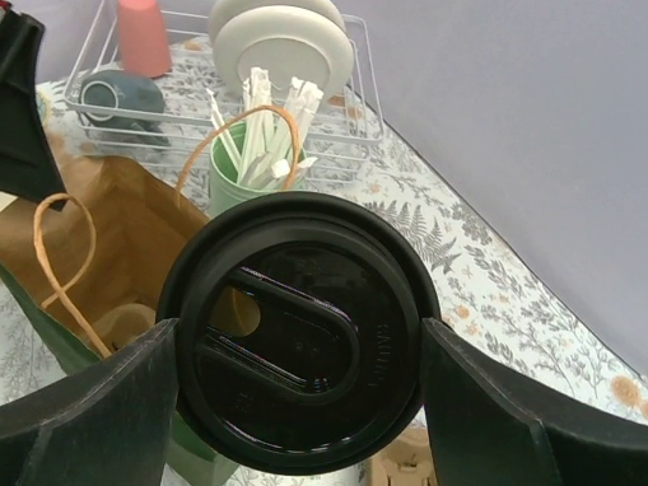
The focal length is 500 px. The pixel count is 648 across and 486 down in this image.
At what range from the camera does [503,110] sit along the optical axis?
69.4 cm

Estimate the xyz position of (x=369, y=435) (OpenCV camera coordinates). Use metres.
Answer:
(0.014, 0.057, 0.146)

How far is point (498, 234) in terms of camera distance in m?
0.768

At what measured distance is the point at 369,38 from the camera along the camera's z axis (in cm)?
83.3

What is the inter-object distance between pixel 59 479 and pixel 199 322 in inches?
2.66

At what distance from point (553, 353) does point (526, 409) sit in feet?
2.157

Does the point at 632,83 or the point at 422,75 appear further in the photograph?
the point at 422,75

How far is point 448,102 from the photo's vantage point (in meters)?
0.760

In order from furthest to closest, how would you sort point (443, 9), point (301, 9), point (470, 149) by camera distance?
point (470, 149) > point (443, 9) > point (301, 9)

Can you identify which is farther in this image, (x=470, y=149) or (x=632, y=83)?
(x=470, y=149)

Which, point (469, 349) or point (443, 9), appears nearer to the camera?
point (469, 349)

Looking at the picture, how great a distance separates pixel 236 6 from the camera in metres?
0.670

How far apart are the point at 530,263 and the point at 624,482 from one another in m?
0.758

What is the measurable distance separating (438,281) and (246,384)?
58.1cm

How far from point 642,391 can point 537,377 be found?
0.150 m

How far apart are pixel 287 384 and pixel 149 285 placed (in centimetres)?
35.5

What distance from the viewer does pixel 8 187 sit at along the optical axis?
12.01 inches

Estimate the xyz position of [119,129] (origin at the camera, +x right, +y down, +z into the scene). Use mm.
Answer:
(-260, -144, 630)

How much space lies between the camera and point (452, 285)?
0.695 meters

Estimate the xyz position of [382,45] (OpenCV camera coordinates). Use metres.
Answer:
(0.093, -0.316, 0.816)

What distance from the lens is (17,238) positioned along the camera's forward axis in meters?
0.322

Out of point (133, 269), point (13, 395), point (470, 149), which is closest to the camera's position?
point (133, 269)

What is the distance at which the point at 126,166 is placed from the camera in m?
0.376
